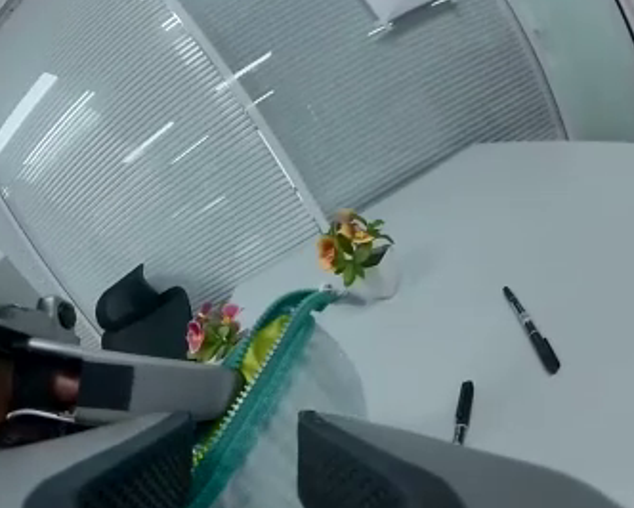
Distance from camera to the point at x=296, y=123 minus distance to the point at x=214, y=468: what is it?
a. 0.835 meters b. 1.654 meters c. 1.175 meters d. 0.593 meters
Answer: a. 0.835 meters
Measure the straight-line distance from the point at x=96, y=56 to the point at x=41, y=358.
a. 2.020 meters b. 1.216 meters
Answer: b. 1.216 meters
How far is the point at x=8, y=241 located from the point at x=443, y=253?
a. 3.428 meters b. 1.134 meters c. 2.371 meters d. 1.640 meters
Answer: d. 1.640 meters
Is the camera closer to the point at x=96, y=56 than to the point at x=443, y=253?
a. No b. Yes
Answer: a. No
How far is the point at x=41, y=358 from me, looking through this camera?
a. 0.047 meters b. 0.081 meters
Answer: b. 0.081 meters
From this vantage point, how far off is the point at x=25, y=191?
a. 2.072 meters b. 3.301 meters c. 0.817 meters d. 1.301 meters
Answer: c. 0.817 meters
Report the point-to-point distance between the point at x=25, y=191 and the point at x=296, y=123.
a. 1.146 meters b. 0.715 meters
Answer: a. 1.146 meters
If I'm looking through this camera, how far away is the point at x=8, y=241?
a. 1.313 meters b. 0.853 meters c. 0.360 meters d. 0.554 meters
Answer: b. 0.853 meters
